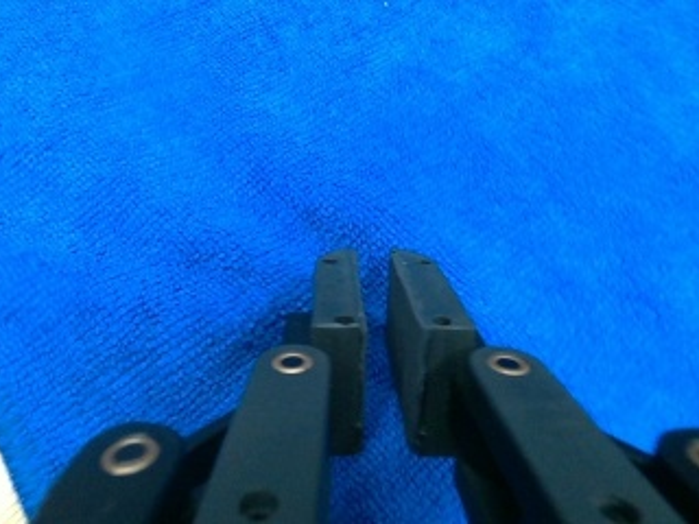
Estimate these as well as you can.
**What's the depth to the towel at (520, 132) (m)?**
Roughly 0.179 metres from the viewpoint.

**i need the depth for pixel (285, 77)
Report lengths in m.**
Roughly 0.168 metres from the viewpoint.

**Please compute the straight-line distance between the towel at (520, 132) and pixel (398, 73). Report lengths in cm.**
It's about 5.0 centimetres.

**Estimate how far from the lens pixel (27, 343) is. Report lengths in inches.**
Its depth is about 3.9 inches.

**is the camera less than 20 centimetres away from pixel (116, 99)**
Yes

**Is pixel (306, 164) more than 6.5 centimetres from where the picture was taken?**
Yes

